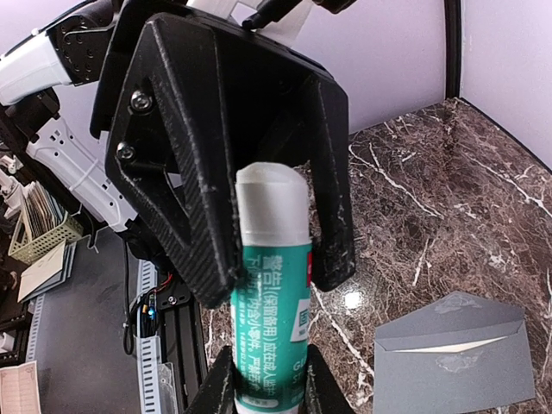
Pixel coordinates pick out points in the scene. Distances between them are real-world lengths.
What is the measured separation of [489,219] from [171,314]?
55.4cm

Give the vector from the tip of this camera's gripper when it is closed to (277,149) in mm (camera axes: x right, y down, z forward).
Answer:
(3, -76, 28)

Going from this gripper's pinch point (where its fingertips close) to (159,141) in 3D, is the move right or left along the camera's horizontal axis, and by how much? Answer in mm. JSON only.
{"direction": "left", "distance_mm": 37}

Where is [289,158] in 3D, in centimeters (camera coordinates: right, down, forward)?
(0.9, -2.1, 12.5)

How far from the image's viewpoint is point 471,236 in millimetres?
386

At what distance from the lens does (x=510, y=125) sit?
0.494 metres

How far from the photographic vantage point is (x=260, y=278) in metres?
0.074

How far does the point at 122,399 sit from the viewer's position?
0.371 m

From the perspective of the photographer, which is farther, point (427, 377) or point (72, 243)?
point (72, 243)

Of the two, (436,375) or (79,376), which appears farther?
(79,376)

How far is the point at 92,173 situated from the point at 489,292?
23.17 inches

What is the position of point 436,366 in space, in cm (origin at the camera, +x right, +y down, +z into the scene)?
(21.2, 20.0, 29.2)

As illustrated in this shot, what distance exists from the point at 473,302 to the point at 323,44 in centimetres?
51.6

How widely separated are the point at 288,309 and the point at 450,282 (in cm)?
38.7

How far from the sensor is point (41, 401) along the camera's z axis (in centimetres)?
39.0

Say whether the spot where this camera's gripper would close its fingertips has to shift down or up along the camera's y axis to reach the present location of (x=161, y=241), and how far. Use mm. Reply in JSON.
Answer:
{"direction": "up", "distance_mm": 42}

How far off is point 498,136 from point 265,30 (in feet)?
2.072

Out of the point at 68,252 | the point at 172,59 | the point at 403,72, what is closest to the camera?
the point at 172,59

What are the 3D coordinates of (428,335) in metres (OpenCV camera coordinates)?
(0.209, 0.167, 0.322)

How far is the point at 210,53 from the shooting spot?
0.077 metres

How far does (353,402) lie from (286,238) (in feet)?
1.113

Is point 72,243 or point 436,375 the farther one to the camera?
point 72,243

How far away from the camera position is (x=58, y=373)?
42.8 centimetres

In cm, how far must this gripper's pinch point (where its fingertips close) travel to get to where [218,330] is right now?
36.3

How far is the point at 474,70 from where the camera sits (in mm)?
534

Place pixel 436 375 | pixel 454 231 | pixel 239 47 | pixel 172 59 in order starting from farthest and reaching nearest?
pixel 454 231, pixel 436 375, pixel 239 47, pixel 172 59

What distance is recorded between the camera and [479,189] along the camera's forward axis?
431 mm
